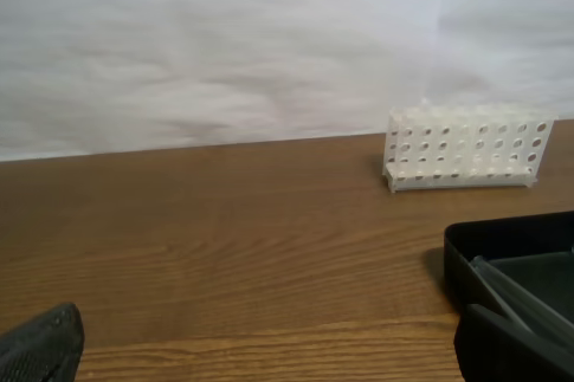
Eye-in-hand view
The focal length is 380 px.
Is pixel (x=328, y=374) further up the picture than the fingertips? no
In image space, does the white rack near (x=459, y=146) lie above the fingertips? yes
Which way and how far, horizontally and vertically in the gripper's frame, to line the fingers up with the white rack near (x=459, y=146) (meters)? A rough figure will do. 0.22 to the right, then 0.08 down
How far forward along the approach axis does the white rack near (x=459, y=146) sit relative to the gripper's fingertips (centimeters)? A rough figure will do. 36
